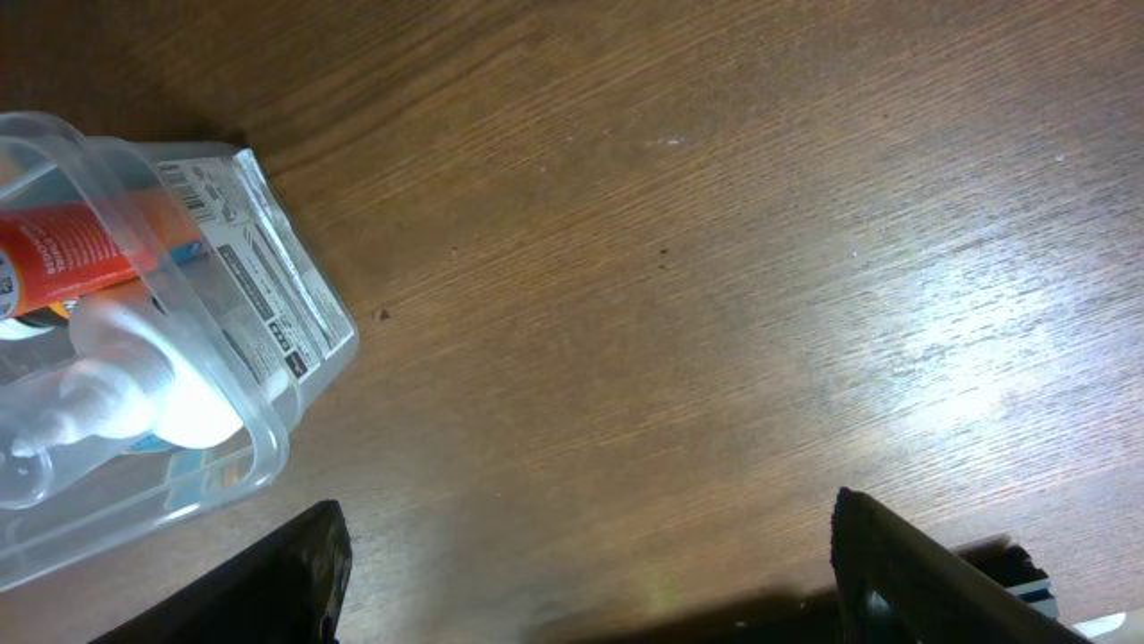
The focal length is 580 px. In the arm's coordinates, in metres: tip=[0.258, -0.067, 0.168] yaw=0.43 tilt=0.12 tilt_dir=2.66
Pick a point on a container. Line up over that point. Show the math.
Container: pixel (256, 324)
Spot straight below the gripper: (599, 270)
Error right in the picture ≈ -0.122 m
Error up in the picture ≈ -0.006 m
Picture right, in the arm's axes = (cos(yaw), sin(yaw)) = (cos(0.43), sin(0.43)) = (0.909, 0.417)
Picture up, in the arm's axes = (-sin(yaw), cos(yaw)) = (-0.417, 0.909)
Move = error right × picture right + error up × picture up = -0.122 × (0.909, 0.417) + (-0.006) × (-0.417, 0.909) = (-0.108, -0.056) m
Target = tip + move = (0.258, -0.067) + (-0.108, -0.056) = (0.150, -0.123) m
Length of the move = √((-0.108)² + (-0.056)²) = 0.122 m
Already lined up (within 0.02 m)? 0.122 ≥ 0.02, so no
